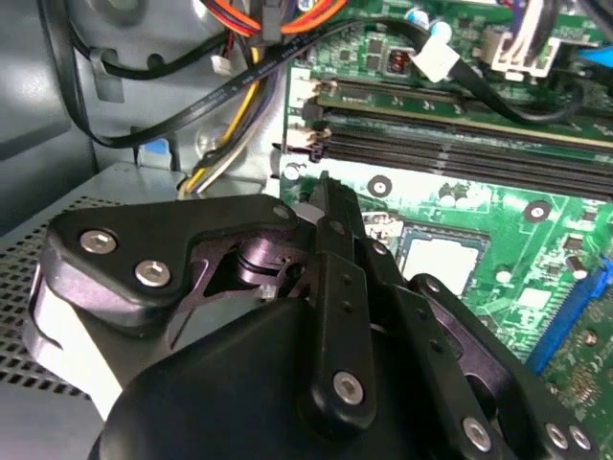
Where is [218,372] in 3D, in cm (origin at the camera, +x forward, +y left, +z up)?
(6.2, 1.4, -2.4)

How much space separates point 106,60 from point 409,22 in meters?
0.142

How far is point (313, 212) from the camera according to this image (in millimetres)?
137

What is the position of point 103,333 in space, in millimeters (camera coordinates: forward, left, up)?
(67, 36, -19)

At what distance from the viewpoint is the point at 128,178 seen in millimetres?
196

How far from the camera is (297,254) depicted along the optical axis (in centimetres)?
11.4

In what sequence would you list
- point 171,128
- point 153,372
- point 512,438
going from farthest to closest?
point 171,128 → point 512,438 → point 153,372

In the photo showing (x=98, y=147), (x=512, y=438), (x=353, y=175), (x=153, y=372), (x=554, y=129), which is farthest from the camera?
(x=98, y=147)

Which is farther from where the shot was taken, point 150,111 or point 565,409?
point 150,111

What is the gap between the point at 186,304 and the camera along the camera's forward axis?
9.6 cm

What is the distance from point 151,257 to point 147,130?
103mm

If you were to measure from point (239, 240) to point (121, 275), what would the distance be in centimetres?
3.8

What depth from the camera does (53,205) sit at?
0.166 meters

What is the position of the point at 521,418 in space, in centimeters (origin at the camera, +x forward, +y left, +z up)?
(8.4, -4.8, -4.3)

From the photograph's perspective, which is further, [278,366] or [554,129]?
[554,129]

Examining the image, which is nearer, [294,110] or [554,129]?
[554,129]

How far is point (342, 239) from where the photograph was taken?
0.118 m

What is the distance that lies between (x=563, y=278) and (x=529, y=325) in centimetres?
3.6

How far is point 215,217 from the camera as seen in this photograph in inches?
3.78

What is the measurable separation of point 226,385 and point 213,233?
0.040 m

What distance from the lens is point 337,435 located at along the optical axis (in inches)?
2.31

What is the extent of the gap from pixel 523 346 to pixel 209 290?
20.4 cm

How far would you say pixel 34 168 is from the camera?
0.176m
